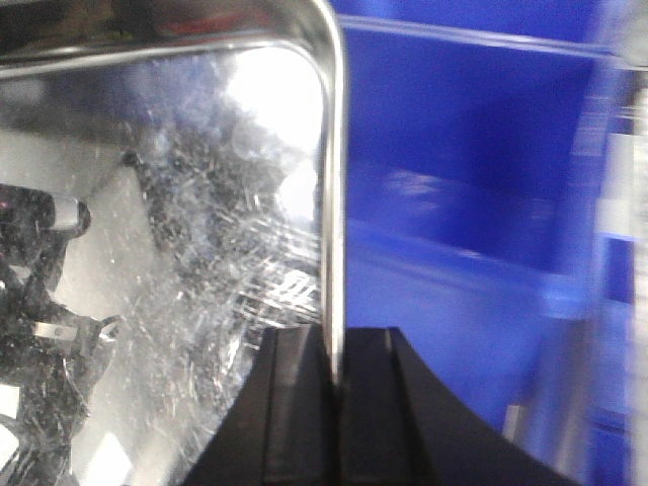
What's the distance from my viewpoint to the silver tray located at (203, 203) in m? 0.166 meters
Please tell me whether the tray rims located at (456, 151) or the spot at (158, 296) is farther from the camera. the tray rims located at (456, 151)
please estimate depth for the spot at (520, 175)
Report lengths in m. 0.591 meters
